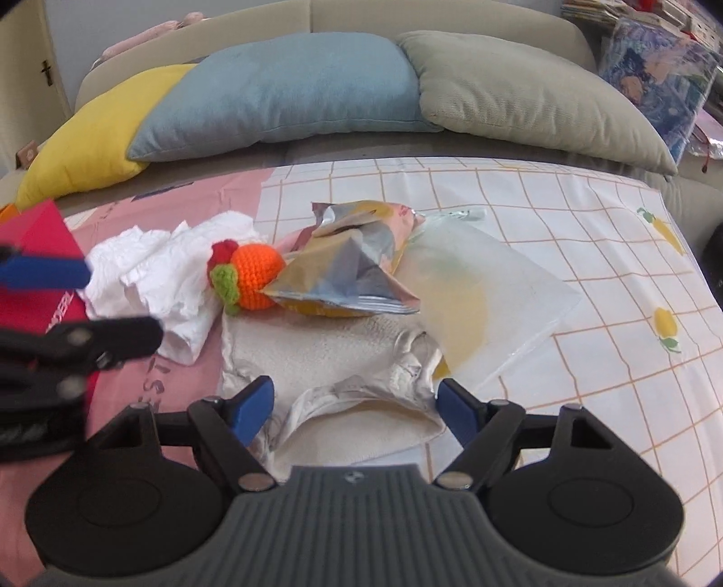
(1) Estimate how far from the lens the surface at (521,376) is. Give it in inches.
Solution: 7.0
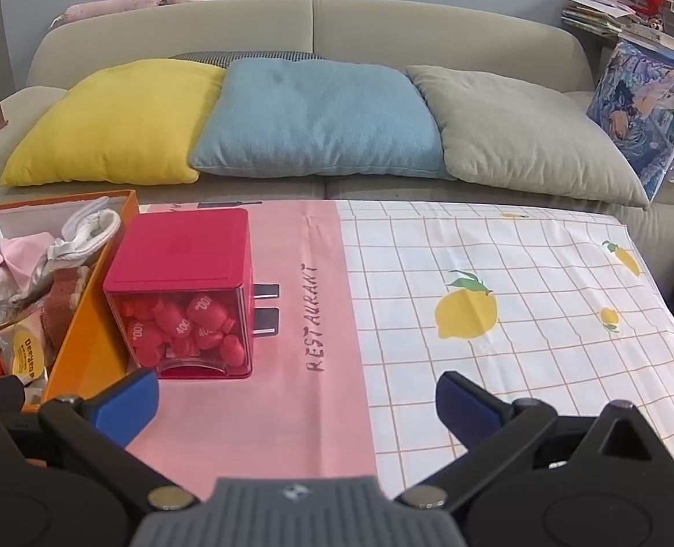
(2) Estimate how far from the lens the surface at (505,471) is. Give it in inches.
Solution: 2.6
